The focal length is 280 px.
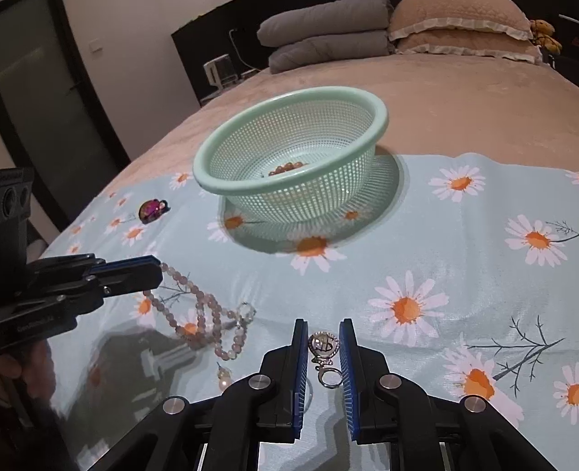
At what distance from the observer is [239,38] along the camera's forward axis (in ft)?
5.142

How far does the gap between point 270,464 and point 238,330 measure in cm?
10.7

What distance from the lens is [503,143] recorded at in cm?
27.5

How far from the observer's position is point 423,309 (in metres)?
0.169

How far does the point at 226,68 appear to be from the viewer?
1554mm

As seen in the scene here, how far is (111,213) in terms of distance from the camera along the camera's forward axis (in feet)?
1.657

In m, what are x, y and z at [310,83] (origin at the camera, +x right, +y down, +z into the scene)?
(0.053, -0.461, 0.759)

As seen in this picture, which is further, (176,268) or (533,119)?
(533,119)

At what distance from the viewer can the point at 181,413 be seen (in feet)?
0.201

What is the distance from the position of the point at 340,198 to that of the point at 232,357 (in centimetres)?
16.6

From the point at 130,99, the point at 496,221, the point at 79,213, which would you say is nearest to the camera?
the point at 496,221

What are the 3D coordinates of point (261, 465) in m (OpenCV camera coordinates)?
(-0.021, 0.135, 0.124)

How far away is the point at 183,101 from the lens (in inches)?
78.26

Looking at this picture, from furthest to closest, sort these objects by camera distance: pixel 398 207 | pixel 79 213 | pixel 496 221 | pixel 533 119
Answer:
pixel 79 213, pixel 533 119, pixel 398 207, pixel 496 221

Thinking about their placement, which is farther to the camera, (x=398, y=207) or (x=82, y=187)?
(x=82, y=187)

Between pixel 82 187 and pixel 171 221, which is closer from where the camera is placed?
pixel 171 221

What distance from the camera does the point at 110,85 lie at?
4.656 ft

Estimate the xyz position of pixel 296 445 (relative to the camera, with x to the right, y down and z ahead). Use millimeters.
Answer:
(1, 122, 131)

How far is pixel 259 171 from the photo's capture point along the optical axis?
1.205ft

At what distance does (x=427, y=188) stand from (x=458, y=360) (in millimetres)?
172

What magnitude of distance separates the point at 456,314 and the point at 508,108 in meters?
0.441

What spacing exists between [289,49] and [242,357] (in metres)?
1.374

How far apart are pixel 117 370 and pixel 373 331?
234mm
